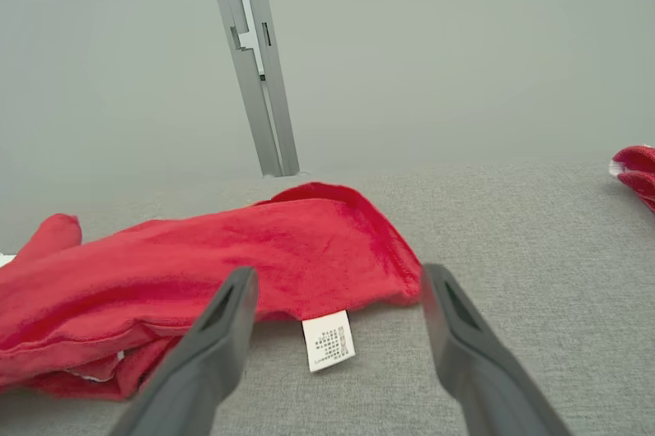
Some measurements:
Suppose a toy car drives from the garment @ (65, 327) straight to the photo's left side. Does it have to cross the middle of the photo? No.
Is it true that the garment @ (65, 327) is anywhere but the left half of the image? No.
